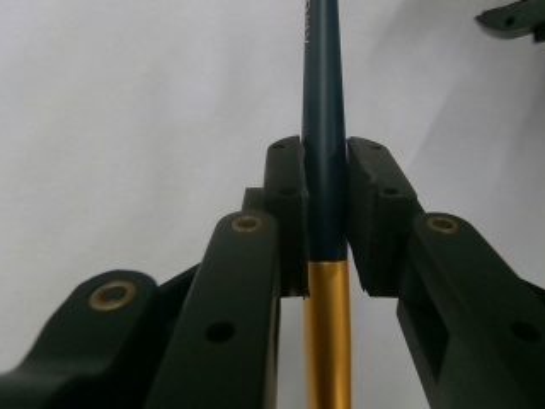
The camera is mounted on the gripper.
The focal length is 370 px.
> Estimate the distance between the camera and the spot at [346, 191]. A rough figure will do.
Around 101 mm
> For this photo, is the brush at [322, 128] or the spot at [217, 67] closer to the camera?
The brush at [322, 128]
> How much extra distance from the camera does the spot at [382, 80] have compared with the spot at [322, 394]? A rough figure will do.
Around 97 mm
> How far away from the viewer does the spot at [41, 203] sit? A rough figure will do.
Around 174 mm
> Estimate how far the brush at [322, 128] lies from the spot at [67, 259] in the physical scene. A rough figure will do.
Around 134 mm
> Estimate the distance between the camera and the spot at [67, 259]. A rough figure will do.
Around 170 mm
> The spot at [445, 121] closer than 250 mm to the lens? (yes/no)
Yes
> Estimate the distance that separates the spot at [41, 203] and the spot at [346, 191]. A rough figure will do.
Around 143 mm
